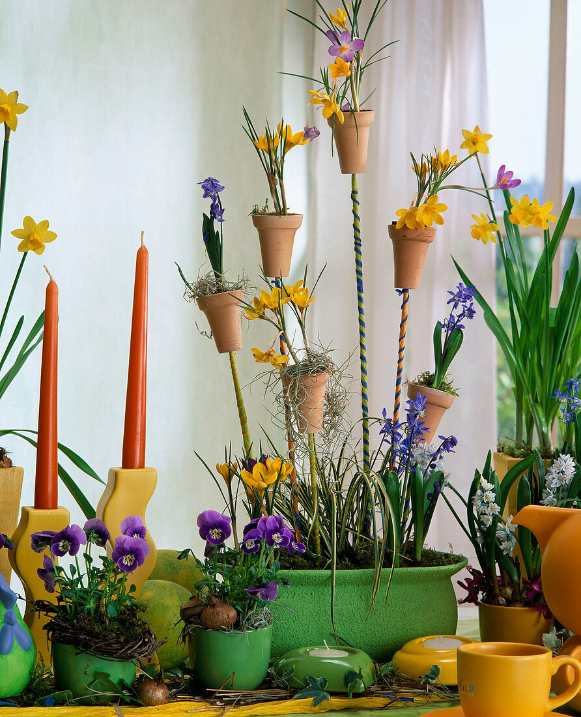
The yellow ceramic candlestick @ (x=33, y=564) has a depth from the camera of 104.7 centimetres.
The vector from the yellow ceramic candlestick @ (x=33, y=564) to the green ceramic planter @ (x=353, y=606) has a length of 31.6 centimetres.
Seen from the camera, the hanging clay pot @ (x=277, y=241) lies at a depth of 115.8 centimetres.
